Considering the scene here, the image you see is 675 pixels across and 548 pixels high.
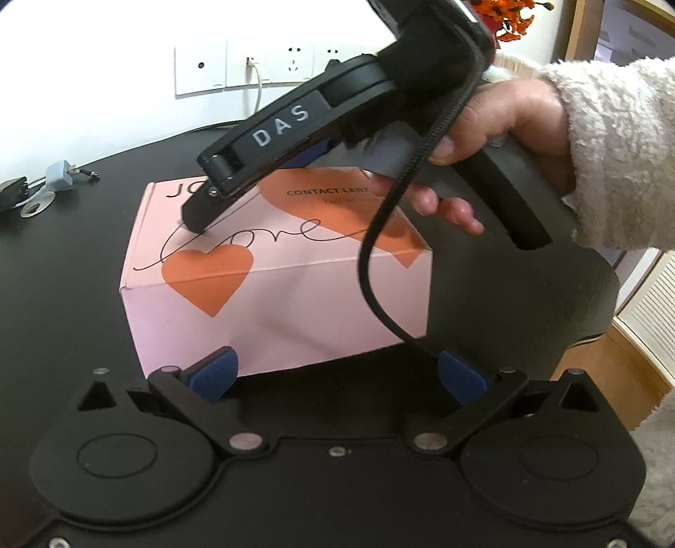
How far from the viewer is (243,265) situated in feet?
0.470

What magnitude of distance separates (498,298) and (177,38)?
21.47 inches

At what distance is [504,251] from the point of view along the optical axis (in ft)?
1.004

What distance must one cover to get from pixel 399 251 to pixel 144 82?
0.466m

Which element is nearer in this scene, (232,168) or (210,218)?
(232,168)

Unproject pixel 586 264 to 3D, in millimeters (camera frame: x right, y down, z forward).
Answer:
(327, -12, 319)

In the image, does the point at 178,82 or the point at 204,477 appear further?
the point at 178,82

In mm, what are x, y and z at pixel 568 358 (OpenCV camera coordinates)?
(192, 71, 203)

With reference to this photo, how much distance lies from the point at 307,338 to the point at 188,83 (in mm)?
464

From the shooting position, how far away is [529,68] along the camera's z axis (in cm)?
42.1

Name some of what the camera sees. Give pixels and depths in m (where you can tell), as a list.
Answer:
- black desk [63, 274]
- pink box [274, 295]: 0.147 m

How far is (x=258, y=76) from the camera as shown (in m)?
0.427

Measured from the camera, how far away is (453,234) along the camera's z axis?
313mm

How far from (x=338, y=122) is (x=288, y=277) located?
0.242ft

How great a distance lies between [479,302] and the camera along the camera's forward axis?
242 millimetres

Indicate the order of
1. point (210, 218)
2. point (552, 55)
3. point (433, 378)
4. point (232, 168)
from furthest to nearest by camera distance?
point (552, 55)
point (433, 378)
point (210, 218)
point (232, 168)

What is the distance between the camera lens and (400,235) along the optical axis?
0.573ft

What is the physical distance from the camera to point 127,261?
0.135m
